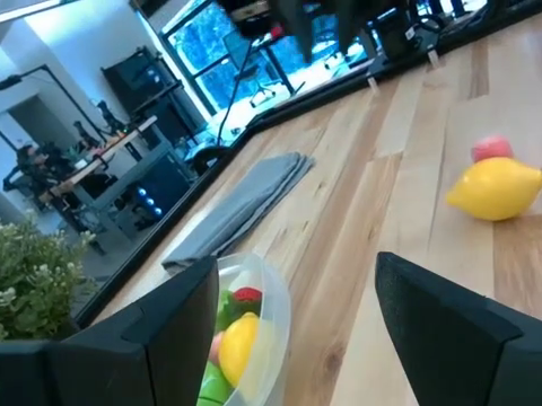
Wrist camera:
Is the point at (x=20, y=32) at less than 800 cm from the camera? Reply YES or NO. -> YES
Which is further into the scene, the point at (x=482, y=291) or the point at (x=383, y=69)? -> point at (x=383, y=69)
Find the distance between the point at (x=262, y=221) and the camera. Give it in cm. Just the number. -> 47.7
Determine whether the point at (x=413, y=108) or the point at (x=289, y=310) is closer to the camera. -> point at (x=289, y=310)
distance from camera to the point at (x=273, y=351)? Give it in cm. Just the number. -> 22.1
Let me check the distance from the point at (x=20, y=32) to the point at (x=413, y=108). Give it in cm. Just the number. -> 453.6
